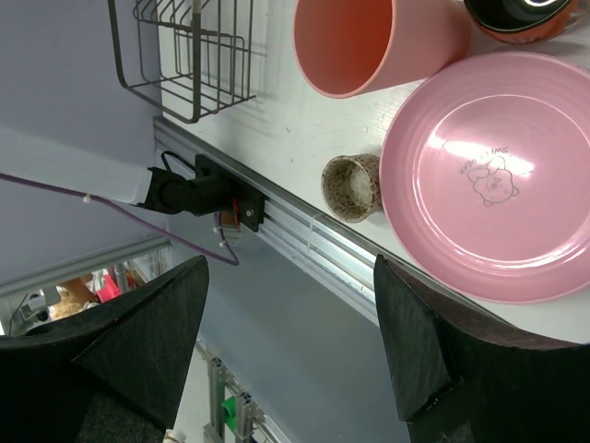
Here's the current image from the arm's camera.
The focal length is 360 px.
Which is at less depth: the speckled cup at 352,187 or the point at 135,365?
point at 135,365
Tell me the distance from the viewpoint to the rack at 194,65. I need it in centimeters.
40.9
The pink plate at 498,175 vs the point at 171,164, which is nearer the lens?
pink plate at 498,175
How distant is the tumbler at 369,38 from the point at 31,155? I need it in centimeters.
39.8
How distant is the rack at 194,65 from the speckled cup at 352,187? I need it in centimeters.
22.8
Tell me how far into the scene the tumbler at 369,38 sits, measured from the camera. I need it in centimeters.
29.0
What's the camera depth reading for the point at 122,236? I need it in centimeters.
85.5
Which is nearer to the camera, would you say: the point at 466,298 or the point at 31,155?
point at 466,298
